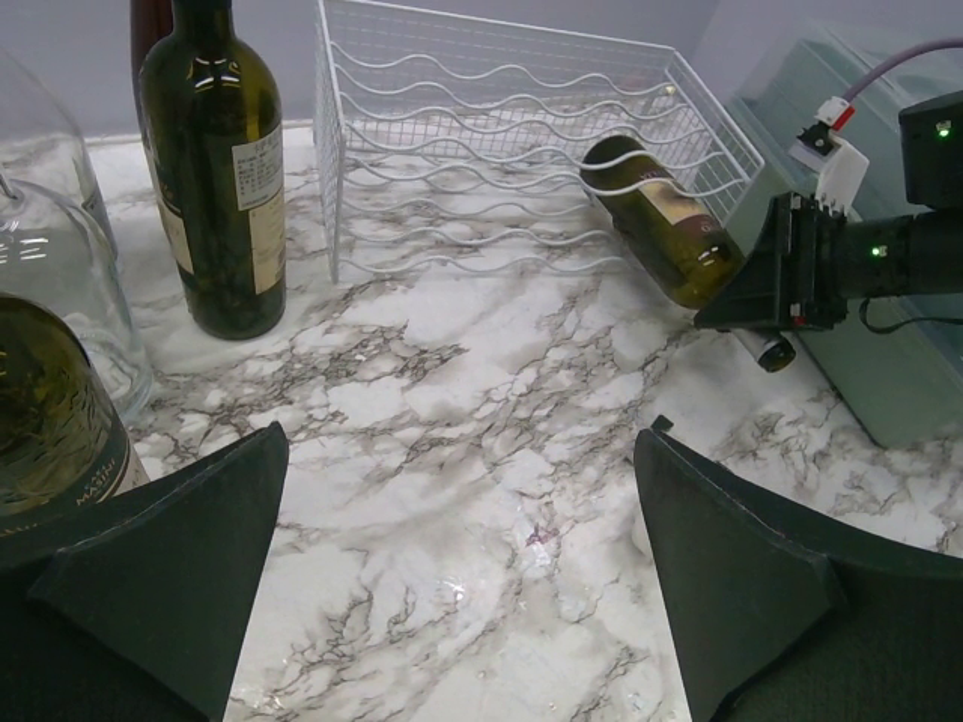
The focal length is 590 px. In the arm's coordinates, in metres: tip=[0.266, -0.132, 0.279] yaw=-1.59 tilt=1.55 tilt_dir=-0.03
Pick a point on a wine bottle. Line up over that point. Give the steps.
Wine bottle: at (208, 91)
Where the gripper would land: (373, 669)
Gap right in the picture: about -0.131 m
Gap up in the picture: about 0.232 m
Picture right, in the arm's axes = (cos(yaw), sin(yaw)) = (cos(-1.59), sin(-1.59)) = (-0.019, -1.000)
Picture up, in the arm's axes = (-sin(yaw), cos(yaw)) = (1.000, -0.019)
Move = gap right * picture right + gap up * picture up = -0.131 * (-0.019, -1.000) + 0.232 * (1.000, -0.019) = (0.234, 0.127) m
Goal = tip + move = (0.266, -0.132) + (0.234, 0.127) = (0.500, -0.005) m
Length of the move = sqrt(0.234^2 + 0.127^2) = 0.266 m
Already lined up (within 0.02 m)? 0.266 >= 0.02, so no
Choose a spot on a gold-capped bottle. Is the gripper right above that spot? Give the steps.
Gold-capped bottle: at (689, 254)
Where the gripper would land: (373, 669)
Gap right in the picture: about 0.229 m
Gap up in the picture: about 0.319 m
Picture right, in the arm's axes = (cos(yaw), sin(yaw)) = (cos(-1.59), sin(-1.59)) = (-0.019, -1.000)
Picture up, in the arm's axes = (-sin(yaw), cos(yaw)) = (1.000, -0.019)
Move = gap right * picture right + gap up * picture up = 0.229 * (-0.019, -1.000) + 0.319 * (1.000, -0.019) = (0.315, -0.235) m
Goal = tip + move = (0.266, -0.132) + (0.315, -0.235) = (0.581, -0.367) m
Length of the move = sqrt(0.315^2 + (-0.235)^2) = 0.393 m
Lined up (within 0.02 m)? 0.393 >= 0.02, so no
